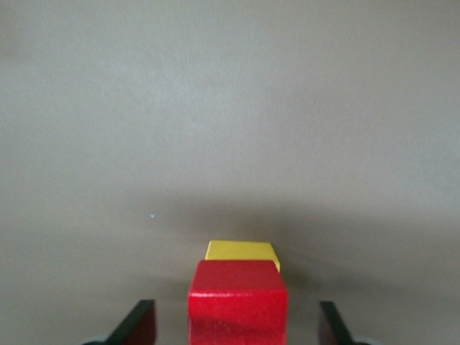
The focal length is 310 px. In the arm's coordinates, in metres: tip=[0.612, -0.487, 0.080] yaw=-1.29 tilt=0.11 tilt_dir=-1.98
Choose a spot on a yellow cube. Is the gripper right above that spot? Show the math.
Yellow cube: at (242, 250)
Going straight down, the gripper lands at: (237, 310)
Gap right in the image ≈ 0.006 m
Gap up in the image ≈ 0.011 m
Image right, in the arm's axes = (cos(yaw), sin(yaw)) = (cos(-1.29), sin(-1.29)) = (0.277, -0.961)
Image up, in the arm's axes = (-sin(yaw), cos(yaw)) = (0.961, 0.277)
Move = gap right × image right + gap up × image up = 0.006 × (0.277, -0.961) + 0.011 × (0.961, 0.277) = (0.012, -0.003) m
New position = tip + move = (0.612, -0.487) + (0.012, -0.003) = (0.624, -0.490) m
Distance to move = √(0.012² + (-0.003)²) = 0.012 m
Lined up (within 0.02 m)? 0.012 < 0.02, so yes
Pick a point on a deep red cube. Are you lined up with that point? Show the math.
Deep red cube: at (236, 326)
Going straight down, the gripper lands at: (237, 310)
Gap right in the image ≈ -0.001 m
Gap up in the image ≈ -0.004 m
Image right, in the arm's axes = (cos(yaw), sin(yaw)) = (cos(-1.29), sin(-1.29)) = (0.277, -0.961)
Image up, in the arm's axes = (-sin(yaw), cos(yaw)) = (0.961, 0.277)
Move = gap right × image right + gap up × image up = -0.001 × (0.277, -0.961) + (-0.004) × (0.961, 0.277) = (-0.004, 0.000) m
New position = tip + move = (0.612, -0.487) + (-0.004, 0.000) = (0.608, -0.487) m
Distance to move = √((-0.004)² + 0.000²) = 0.004 m
Lined up (within 0.02 m)? 0.004 < 0.02, so yes
